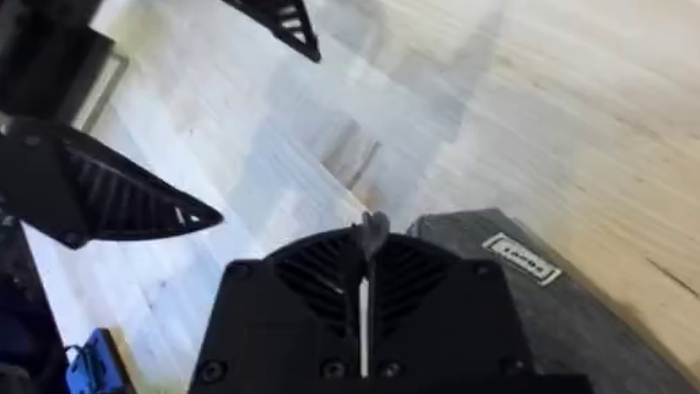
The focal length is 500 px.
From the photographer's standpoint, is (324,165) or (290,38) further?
(324,165)

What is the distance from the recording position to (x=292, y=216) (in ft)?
1.399

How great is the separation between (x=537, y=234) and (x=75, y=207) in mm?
257

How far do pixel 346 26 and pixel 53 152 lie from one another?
0.289 metres

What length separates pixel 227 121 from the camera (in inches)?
19.96

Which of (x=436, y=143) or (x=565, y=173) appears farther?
(x=436, y=143)

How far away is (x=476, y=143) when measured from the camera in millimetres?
347

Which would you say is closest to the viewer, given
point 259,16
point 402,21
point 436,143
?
point 259,16

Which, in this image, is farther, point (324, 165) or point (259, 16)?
point (324, 165)

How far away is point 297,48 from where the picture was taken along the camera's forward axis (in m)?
0.247

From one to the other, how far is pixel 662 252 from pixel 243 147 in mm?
357

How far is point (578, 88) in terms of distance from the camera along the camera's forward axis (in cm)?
31.7

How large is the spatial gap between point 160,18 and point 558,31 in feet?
1.633

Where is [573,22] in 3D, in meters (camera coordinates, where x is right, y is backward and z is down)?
(0.150, -0.330, -0.118)

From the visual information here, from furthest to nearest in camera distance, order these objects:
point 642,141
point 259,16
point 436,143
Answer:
point 436,143 → point 642,141 → point 259,16

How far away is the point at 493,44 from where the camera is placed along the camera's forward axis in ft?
1.181

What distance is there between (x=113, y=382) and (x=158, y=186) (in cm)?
33.4

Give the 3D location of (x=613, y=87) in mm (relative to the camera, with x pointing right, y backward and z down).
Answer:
(164, -305, -68)

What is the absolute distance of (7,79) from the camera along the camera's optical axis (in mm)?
216

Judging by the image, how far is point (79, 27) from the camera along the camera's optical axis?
223mm

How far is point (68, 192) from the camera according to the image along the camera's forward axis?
229 mm

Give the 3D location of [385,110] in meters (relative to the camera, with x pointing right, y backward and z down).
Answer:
(0.029, -0.399, -0.070)

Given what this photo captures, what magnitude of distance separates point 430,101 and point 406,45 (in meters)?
0.059
